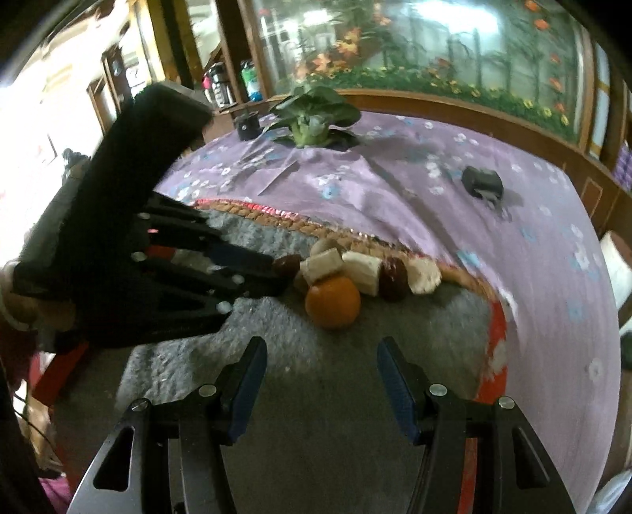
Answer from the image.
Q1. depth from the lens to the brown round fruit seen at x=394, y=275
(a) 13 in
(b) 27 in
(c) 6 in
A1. (c)

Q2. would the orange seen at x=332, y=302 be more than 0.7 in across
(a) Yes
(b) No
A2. (a)

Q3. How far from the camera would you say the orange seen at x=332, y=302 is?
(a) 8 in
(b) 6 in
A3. (b)

